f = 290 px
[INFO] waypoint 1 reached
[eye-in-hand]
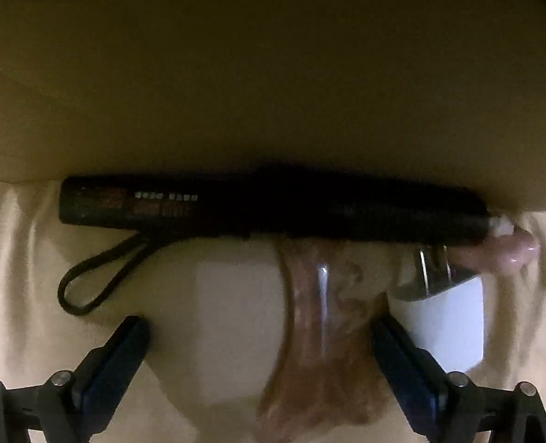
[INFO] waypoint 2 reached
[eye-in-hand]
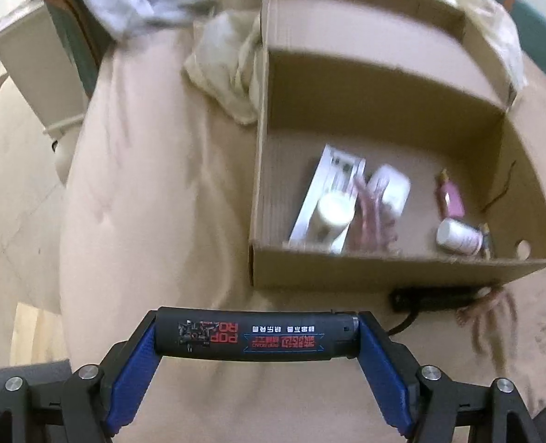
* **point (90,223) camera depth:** 241 mm
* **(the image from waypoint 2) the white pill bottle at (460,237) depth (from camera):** 238 mm
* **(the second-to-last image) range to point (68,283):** 96 mm
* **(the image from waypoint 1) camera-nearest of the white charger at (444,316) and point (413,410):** point (413,410)
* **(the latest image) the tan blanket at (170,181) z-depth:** 264 mm
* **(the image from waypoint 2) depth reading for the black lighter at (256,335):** 96 mm
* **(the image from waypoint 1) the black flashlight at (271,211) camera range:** 93 mm
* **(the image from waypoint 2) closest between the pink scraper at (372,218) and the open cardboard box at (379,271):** the open cardboard box
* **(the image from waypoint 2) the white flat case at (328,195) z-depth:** 193 mm
